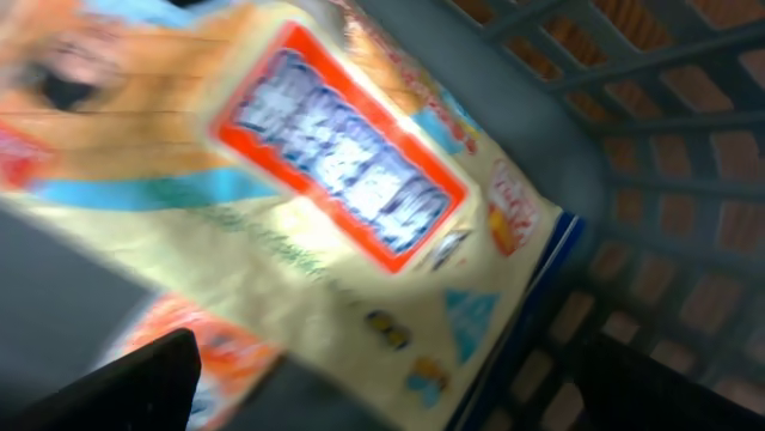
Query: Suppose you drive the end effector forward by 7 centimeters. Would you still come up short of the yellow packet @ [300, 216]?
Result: no
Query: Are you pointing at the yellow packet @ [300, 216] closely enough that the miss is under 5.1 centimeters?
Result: yes
